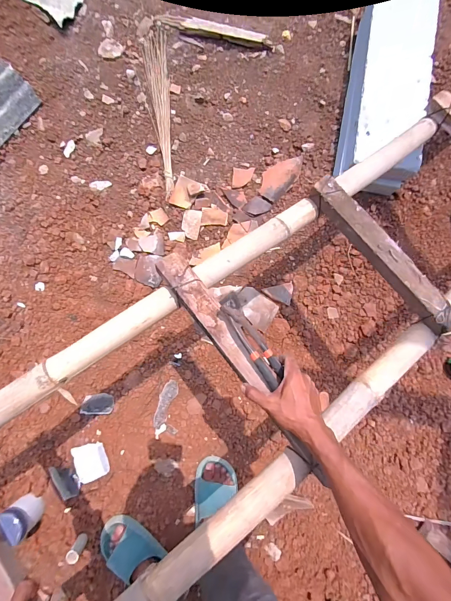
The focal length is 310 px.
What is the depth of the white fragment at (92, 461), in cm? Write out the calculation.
Edge pixels: (85, 444), (96, 480)
True size ≈ 11.3 cm
Apparent size = √((96 − 85)² + (480 − 444)²) = 38 px
Depth = focal length × true size / apparent size = 310 × 11.3 / 38 = 92.2 cm
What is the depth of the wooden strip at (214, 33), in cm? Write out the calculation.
Edge pixels: (155, 18), (272, 43)
True size ≈ 40.9 cm
Apparent size = √((272 − 155)² + (43 − 18)²) = 120 px
Depth = focal length × true size / apparent size = 310 × 40.9 / 120 = 105.7 cm
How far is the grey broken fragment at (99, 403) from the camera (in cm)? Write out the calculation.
Edge pixels: (79, 407), (114, 405)
True size ≈ 10.8 cm
Apparent size = √((114 − 79)² + (407 − 405)²) = 35 px
Depth = focal length × true size / apparent size = 310 × 10.8 / 35 = 95.7 cm
